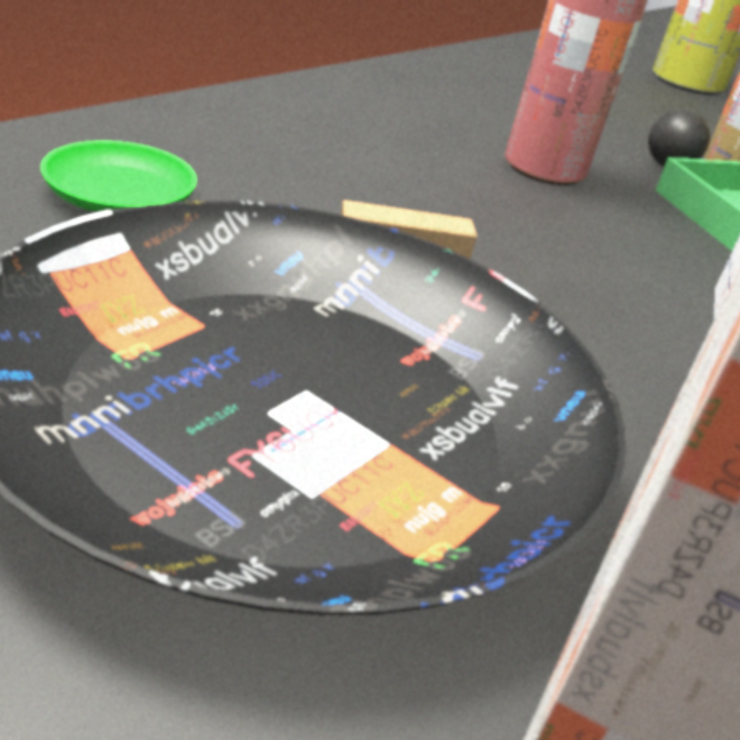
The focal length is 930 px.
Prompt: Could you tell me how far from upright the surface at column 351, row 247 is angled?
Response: approx. 52 deg

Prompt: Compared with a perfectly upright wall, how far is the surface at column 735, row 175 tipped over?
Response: approx. 0 deg

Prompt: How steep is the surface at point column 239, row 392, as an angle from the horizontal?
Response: approx. 0 deg

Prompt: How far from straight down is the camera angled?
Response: approx. 56 deg

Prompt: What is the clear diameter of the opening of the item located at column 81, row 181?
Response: approx. 69mm

